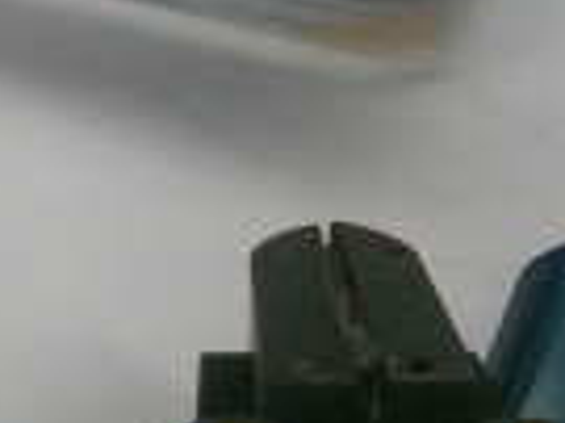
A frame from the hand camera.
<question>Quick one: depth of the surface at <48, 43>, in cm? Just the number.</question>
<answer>18.6</answer>
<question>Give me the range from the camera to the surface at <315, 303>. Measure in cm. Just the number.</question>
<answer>9.3</answer>
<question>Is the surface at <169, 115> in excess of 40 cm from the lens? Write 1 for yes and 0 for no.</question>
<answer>0</answer>
